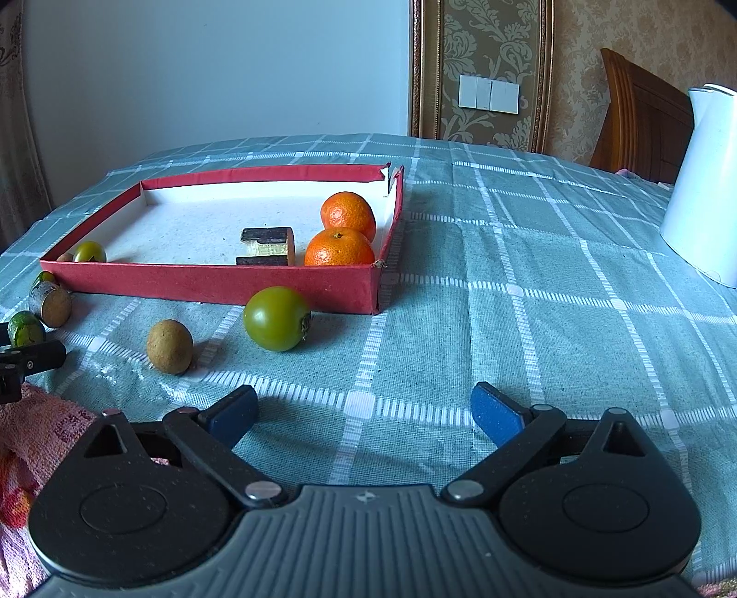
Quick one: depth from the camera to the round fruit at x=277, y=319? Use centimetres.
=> 16.5
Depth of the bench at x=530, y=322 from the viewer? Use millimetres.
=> 198
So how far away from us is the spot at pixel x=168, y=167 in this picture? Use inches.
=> 20.8
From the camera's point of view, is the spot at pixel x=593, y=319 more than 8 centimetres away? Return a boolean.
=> true
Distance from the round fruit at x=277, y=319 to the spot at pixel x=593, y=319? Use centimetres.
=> 20.2
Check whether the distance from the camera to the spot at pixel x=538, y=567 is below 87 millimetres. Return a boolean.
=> true
